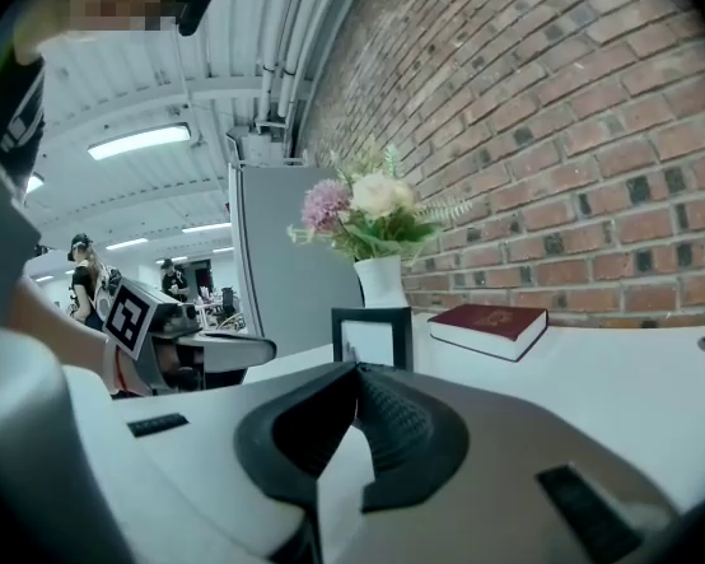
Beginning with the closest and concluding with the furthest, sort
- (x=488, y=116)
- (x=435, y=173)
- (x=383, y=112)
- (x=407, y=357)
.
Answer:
(x=407, y=357) → (x=488, y=116) → (x=435, y=173) → (x=383, y=112)

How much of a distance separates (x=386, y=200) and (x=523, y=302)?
1.427ft

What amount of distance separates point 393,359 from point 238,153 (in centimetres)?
277.2

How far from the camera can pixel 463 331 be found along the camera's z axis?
0.345 m

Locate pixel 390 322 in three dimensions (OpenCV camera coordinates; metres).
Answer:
(0.037, 0.040, 0.184)

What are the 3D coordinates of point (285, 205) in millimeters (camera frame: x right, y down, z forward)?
(-314, -353, 820)

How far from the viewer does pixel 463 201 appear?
0.441m

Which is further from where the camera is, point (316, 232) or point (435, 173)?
point (435, 173)

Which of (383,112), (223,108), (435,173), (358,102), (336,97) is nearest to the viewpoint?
(435,173)

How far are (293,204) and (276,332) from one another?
59.3 centimetres

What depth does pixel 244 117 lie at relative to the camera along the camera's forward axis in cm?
160.1

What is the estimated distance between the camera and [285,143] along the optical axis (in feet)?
5.953

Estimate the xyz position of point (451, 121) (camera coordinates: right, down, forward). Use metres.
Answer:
(0.275, -0.437, 0.385)

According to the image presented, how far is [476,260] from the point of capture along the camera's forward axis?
0.451m

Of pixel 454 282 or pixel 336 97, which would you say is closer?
pixel 454 282

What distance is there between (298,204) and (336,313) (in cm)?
76.2

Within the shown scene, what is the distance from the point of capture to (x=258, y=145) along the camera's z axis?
5.861 feet

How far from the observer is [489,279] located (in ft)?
1.405

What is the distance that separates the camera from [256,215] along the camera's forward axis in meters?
0.765

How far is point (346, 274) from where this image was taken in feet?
3.079

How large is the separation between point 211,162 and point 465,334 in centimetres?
355.8

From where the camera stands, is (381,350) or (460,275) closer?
(381,350)

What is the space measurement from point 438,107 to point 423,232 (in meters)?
0.526
